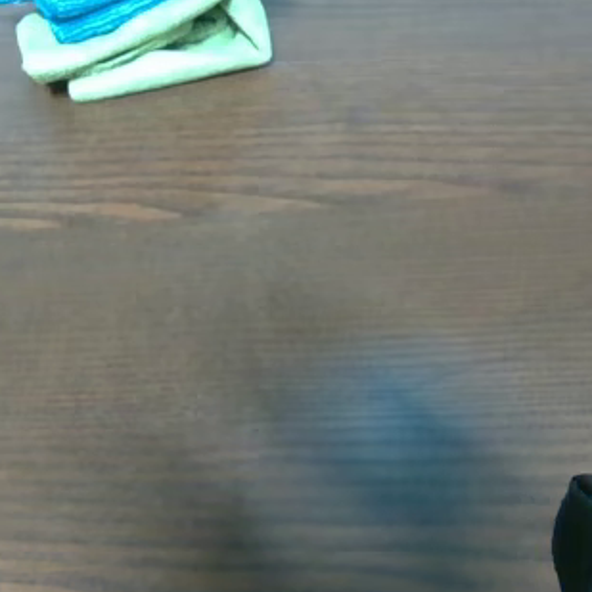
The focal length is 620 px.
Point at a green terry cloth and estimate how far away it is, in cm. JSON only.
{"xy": [192, 41], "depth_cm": 39.1}
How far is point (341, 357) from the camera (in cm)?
25.6
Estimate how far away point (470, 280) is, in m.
0.277
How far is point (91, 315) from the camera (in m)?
0.279
